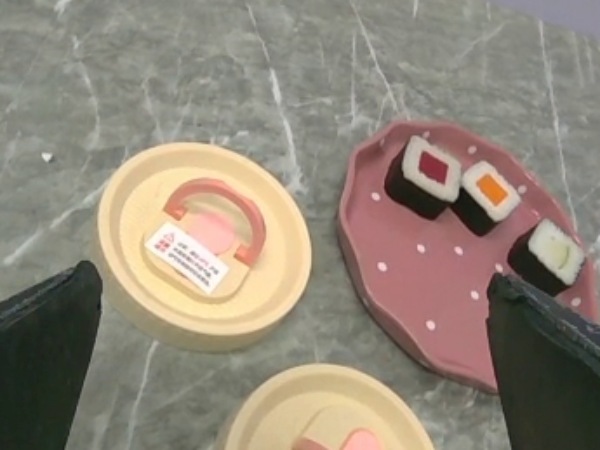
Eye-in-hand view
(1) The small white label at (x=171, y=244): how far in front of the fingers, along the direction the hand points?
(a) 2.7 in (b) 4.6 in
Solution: (b)
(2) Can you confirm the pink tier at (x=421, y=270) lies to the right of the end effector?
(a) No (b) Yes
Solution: (b)
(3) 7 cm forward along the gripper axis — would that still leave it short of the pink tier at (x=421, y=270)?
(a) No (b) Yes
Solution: (b)
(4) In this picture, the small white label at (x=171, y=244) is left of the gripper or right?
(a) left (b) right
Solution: (a)
